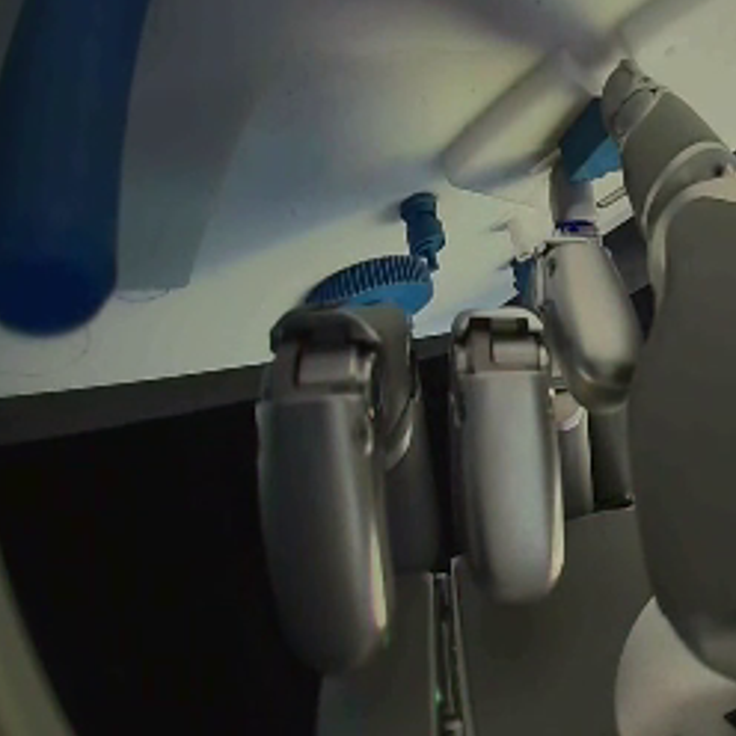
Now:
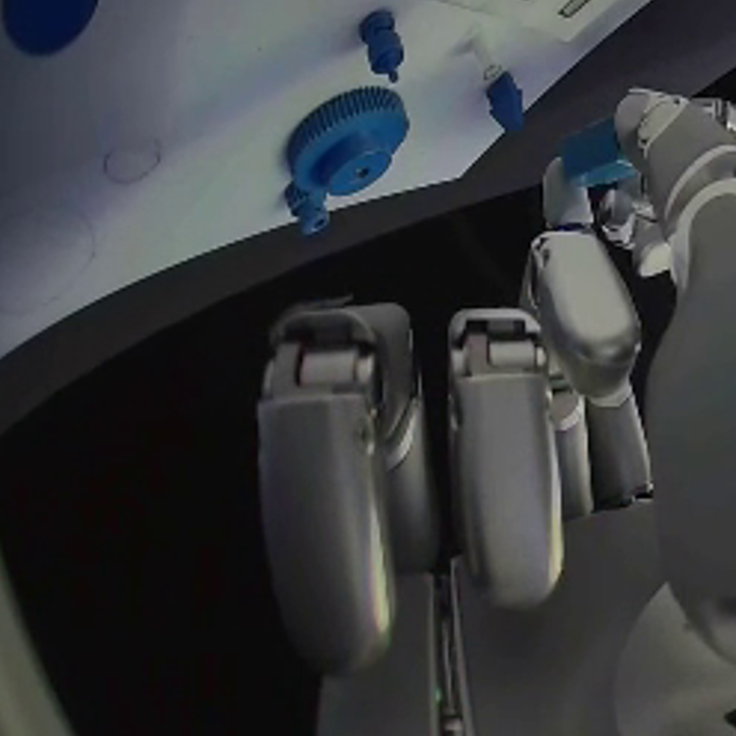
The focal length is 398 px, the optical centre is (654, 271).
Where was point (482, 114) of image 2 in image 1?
[506, 285]
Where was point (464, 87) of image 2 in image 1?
[493, 264]
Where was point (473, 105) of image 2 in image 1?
[499, 278]
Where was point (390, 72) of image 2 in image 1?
[428, 256]
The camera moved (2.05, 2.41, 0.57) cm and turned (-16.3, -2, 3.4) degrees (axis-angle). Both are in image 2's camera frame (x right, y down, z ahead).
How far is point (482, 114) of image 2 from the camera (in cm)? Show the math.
Match in image 1: (506, 285)
Lens distortion: too large to triangulate
Depth: about 25.3 cm
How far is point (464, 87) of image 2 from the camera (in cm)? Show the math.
Match in image 1: (493, 264)
Lens distortion: too large to triangulate
Depth: about 20.4 cm
